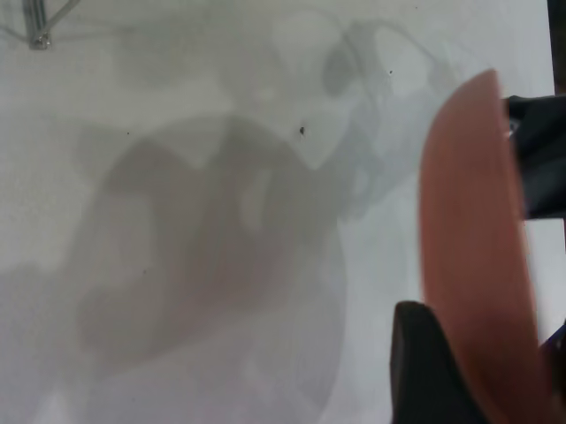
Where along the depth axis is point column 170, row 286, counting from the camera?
around 10.6 inches
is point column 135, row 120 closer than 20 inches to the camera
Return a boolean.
true
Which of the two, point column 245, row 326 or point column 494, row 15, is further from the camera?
point column 494, row 15
